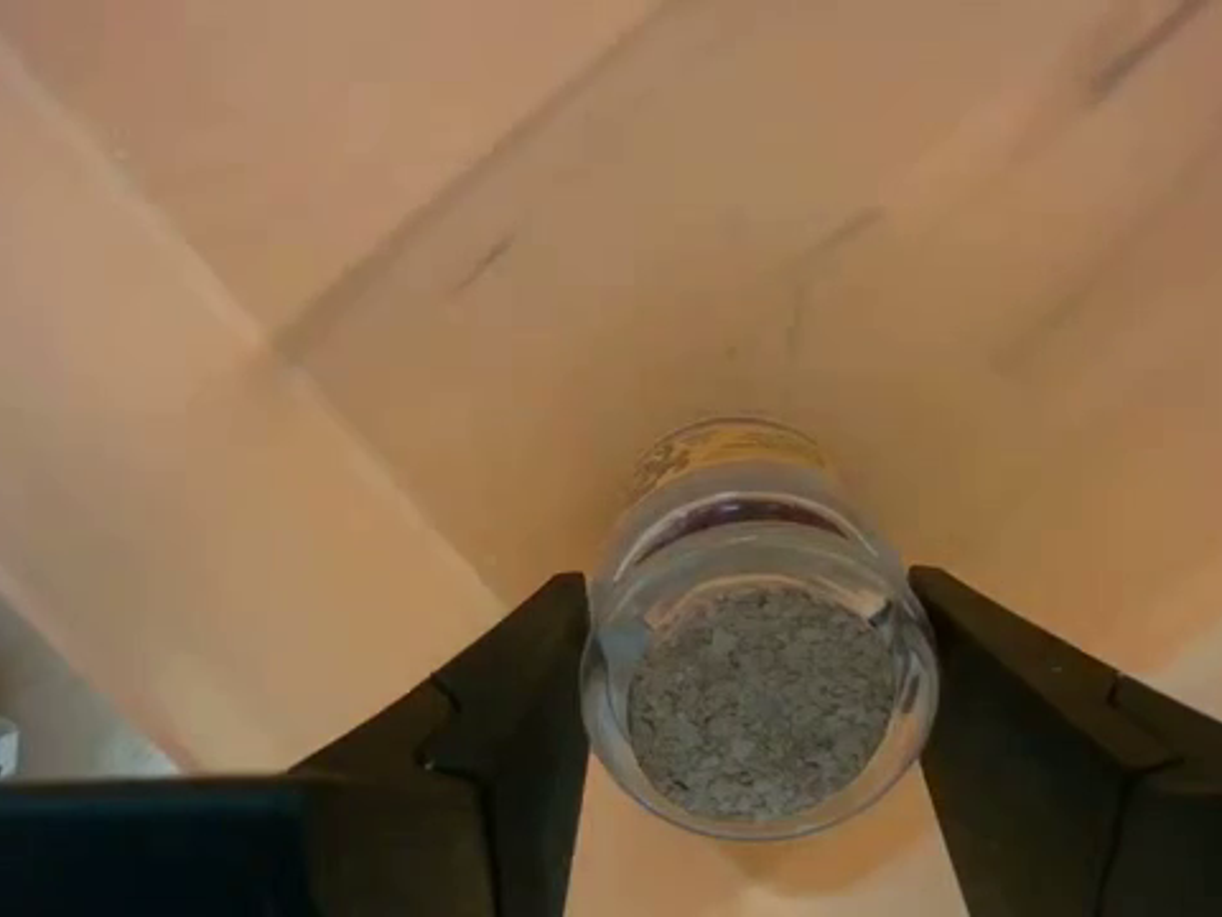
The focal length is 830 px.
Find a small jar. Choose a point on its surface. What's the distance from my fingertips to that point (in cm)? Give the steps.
Where the fingertips would meet: pixel (756, 610), depth ≈ 11.0 cm
Small jar: pixel (739, 520), depth ≈ 8.9 cm
Forward = object depth - fingertip depth = 8.9 - 11.0 = -2.1 cm
Right of the fingertips ≈ -0.4 cm
Down from the fingertips ≈ -1.3 cm
Straight-line distance = √(forward² + right² + down²) = √((-2.1)² + (-0.4)² + (-1.3)²) = 2.5 cm
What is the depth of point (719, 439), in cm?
12.5
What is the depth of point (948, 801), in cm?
8.8
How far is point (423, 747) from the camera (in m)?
0.06
